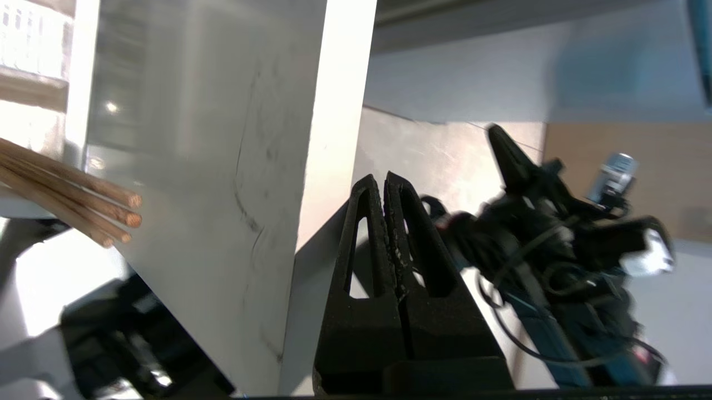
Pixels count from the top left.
Prompt: Report the depth value at the surface at (111, 320).
Response: Somewhere near 53.5 centimeters.

Prompt: How far apart, point to point, are the surface at (45, 371) and the surface at (527, 183)?
Response: It's about 67.8 centimeters.

Prompt: Give me the depth of the surface at (527, 183).
Response: It's roughly 43.7 centimeters from the lens.

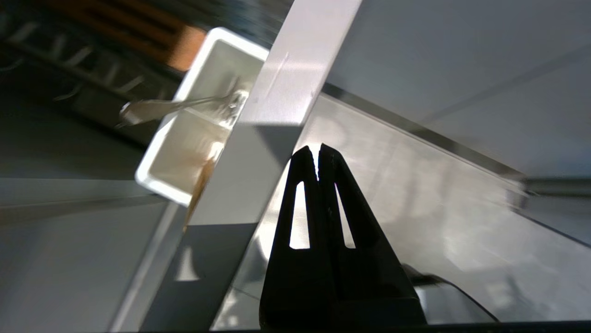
Prompt: Report the depth value at the surface at (483, 194).
Response: Somewhere near 90.1 centimeters.

Prompt: How far apart, point to point, are the surface at (460, 48) and the surface at (488, 117)?
Response: It's about 23.6 centimeters.

Prompt: Give me the depth of the surface at (460, 48).
Response: It's roughly 44.3 centimeters from the lens.

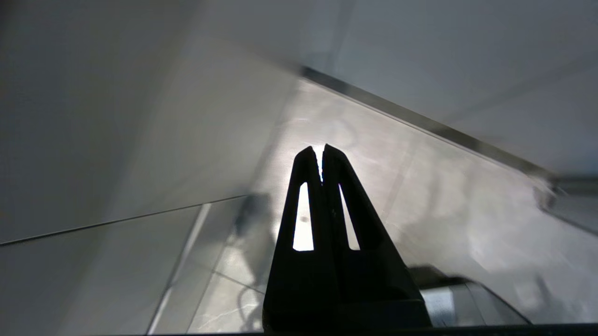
Prompt: Report the depth value at the surface at (259, 72).
Response: Somewhere near 43.3 centimeters.

Prompt: How far apart, point to point, are the surface at (76, 30) and the surface at (254, 37)?
Response: It's about 25.0 centimeters.

Prompt: Give me the depth of the surface at (49, 54).
Response: It's roughly 12.1 centimeters from the lens.

